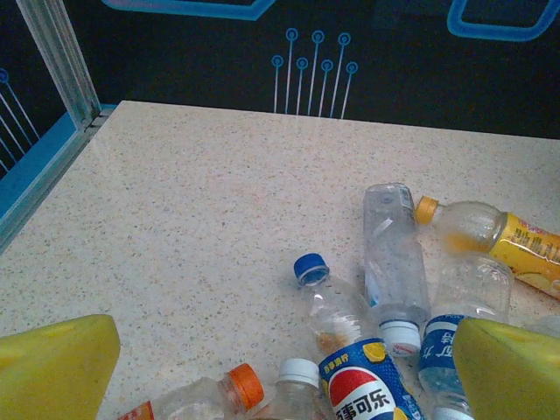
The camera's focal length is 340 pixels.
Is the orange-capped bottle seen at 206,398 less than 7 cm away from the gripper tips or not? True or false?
false
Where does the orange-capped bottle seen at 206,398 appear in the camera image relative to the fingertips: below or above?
In the camera image, the orange-capped bottle seen at 206,398 is below the fingertips.
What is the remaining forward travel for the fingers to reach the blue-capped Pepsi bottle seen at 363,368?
Roughly 9.3 cm ahead of the tips.
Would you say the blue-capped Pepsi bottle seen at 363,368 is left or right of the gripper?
Pretty sure it's right.
